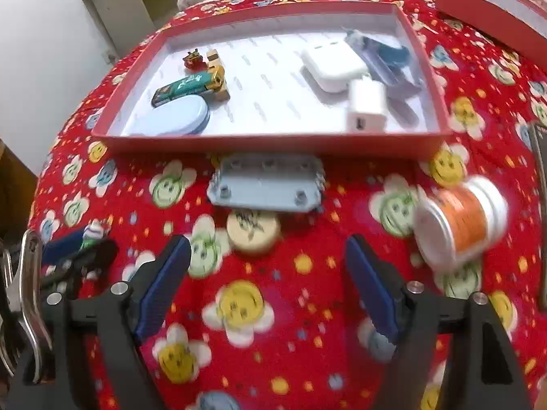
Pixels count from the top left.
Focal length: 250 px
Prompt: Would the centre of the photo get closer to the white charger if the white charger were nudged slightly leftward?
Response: Yes.

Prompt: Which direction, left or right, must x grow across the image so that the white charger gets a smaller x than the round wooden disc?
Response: Left.

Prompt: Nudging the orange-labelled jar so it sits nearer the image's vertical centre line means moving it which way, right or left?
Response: Left.

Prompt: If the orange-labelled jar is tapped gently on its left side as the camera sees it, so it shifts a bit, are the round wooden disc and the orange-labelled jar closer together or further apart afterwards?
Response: Further apart.

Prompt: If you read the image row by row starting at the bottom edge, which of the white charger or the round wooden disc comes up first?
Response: The round wooden disc.

